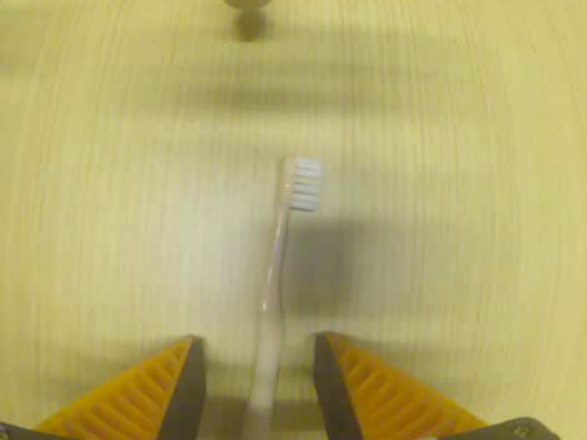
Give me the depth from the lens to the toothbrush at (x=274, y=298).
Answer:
5.7 in
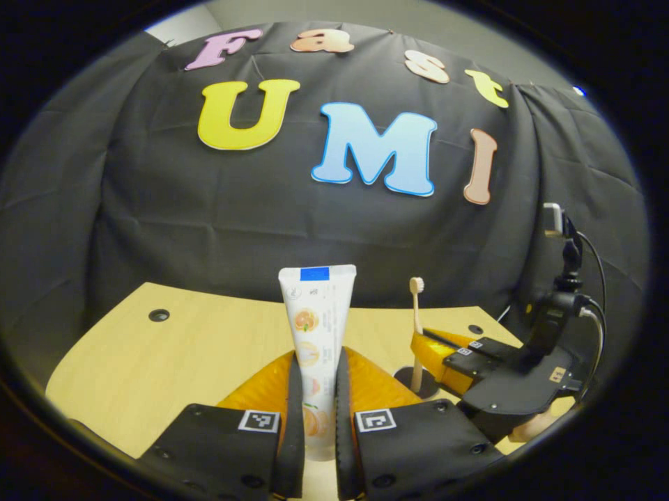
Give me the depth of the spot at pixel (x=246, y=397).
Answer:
2.9 in
